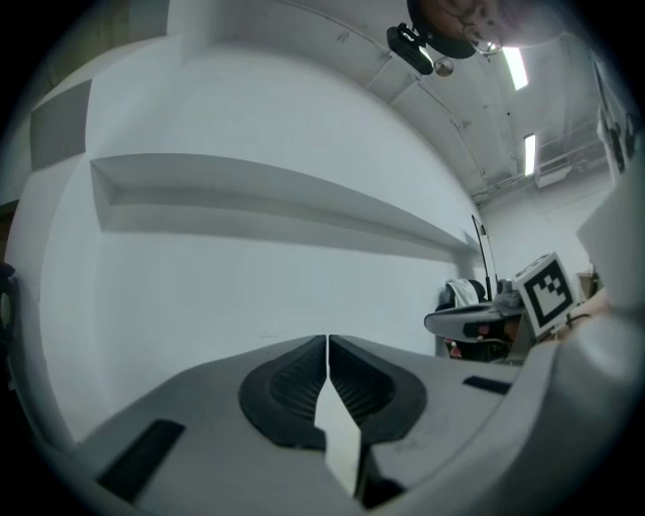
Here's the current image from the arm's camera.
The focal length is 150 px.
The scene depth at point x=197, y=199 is 382 mm.
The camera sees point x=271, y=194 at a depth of 469 mm.
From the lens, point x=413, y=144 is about 1093 mm away.
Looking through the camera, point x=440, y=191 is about 1062 mm away.
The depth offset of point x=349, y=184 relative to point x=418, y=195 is -282 mm.
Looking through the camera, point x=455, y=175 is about 2065 mm away.
